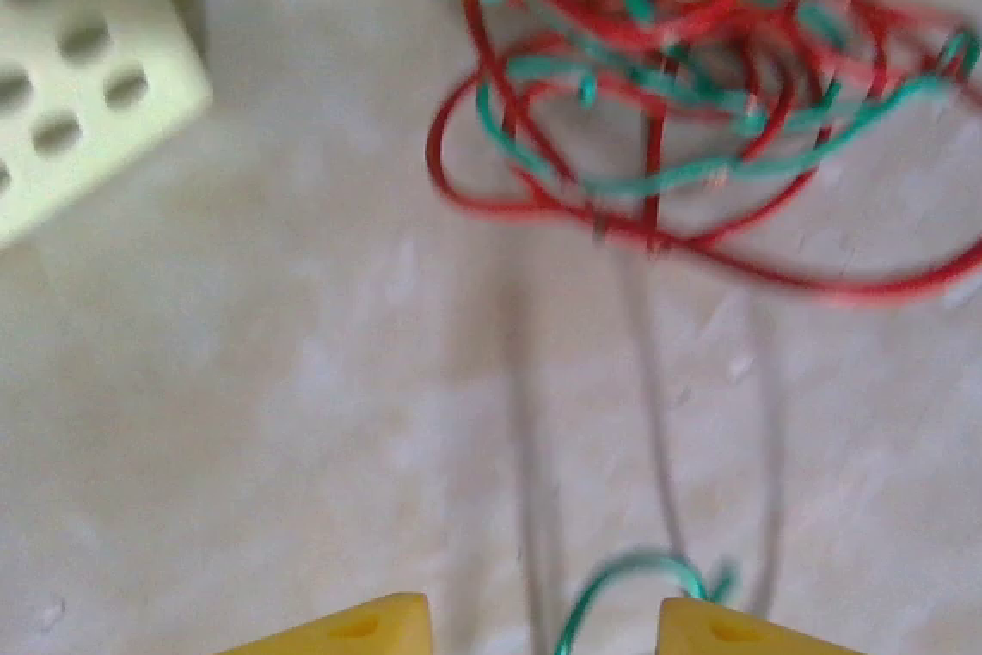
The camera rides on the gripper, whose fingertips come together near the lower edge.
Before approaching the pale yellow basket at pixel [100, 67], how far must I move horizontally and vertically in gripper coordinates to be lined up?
left: 3.0 inches, then up: 2.8 inches

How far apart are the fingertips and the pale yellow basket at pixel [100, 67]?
4.6 inches

